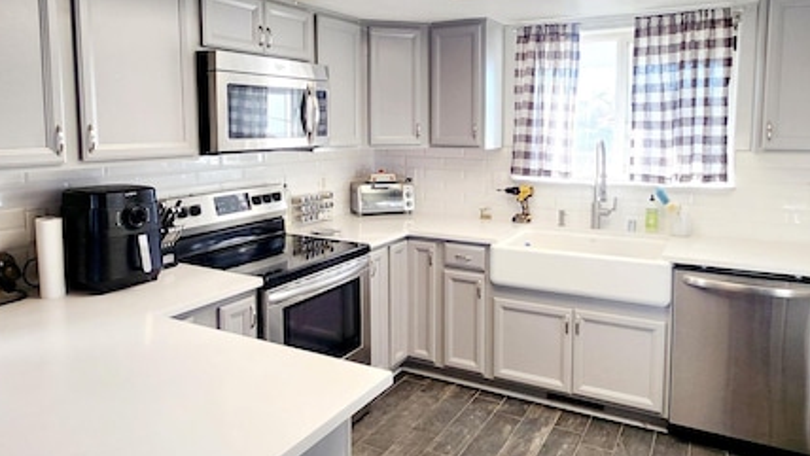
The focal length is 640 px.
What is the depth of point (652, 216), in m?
3.611
